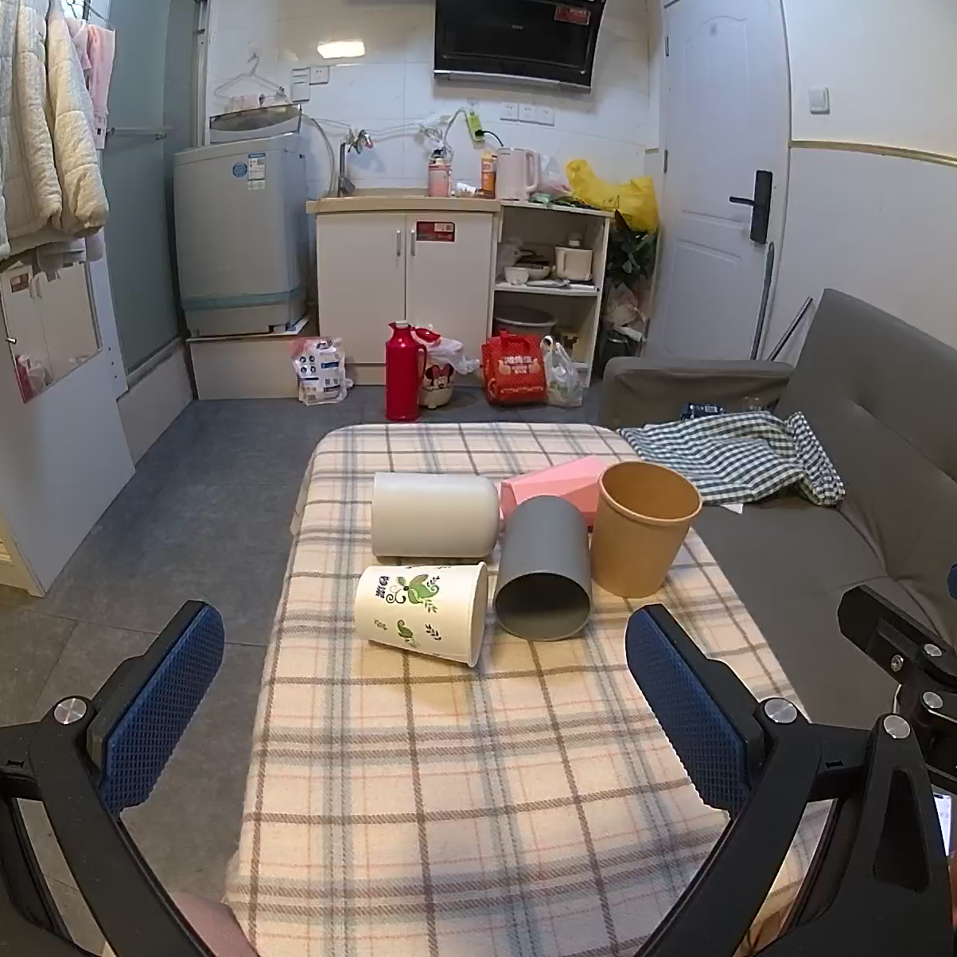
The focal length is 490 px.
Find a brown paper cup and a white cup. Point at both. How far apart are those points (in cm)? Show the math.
Brown paper cup: pixel (633, 524), depth ~ 34.1 cm
White cup: pixel (430, 610), depth ~ 30.1 cm
Offset in the image plane ~ 16.0 cm
Depth offset = 34.1 - 30.1 = 4.0 cm
Straight-line distance = sqrt(offset in the image plane**2 + depth offset**2) = sqrt(16.0**2 + 4.0**2) = 16.5 cm
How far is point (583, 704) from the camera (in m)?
0.295
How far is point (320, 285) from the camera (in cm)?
185.9
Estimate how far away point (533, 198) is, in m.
1.765
